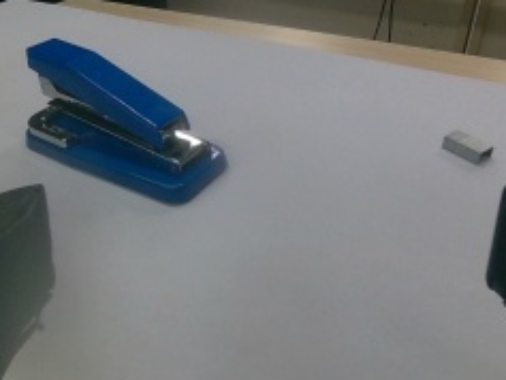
<question>Before I do anything, I need to know how wide the blue stapler is. I need it in meters. A rough figure will do. Answer in JSON.</question>
<answer>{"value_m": 0.06}</answer>
<question>Give me the depth of the blue stapler. I need it in meters. A rough figure will do. Answer in JSON.</question>
<answer>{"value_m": 0.27}</answer>
